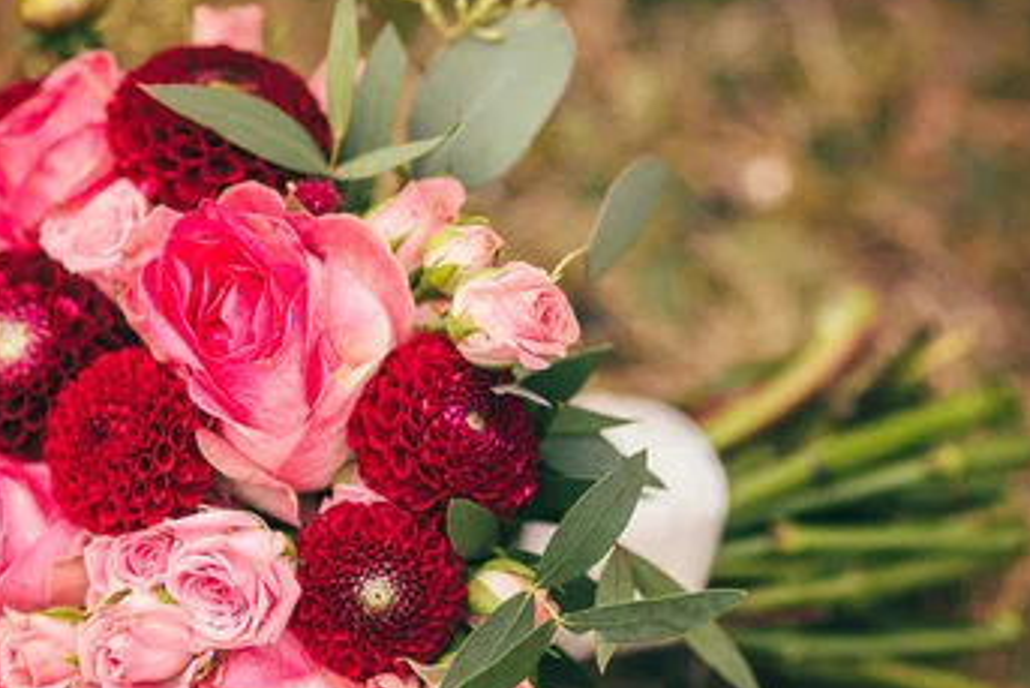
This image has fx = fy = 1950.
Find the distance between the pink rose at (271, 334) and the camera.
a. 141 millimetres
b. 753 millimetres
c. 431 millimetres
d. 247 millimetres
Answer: c
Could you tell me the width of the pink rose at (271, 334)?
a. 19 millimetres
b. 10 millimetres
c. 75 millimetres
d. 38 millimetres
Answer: c
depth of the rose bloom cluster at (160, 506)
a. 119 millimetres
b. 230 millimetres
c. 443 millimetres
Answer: c
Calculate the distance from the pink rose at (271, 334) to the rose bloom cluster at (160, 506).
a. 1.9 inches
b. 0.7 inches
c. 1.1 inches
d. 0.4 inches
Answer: a
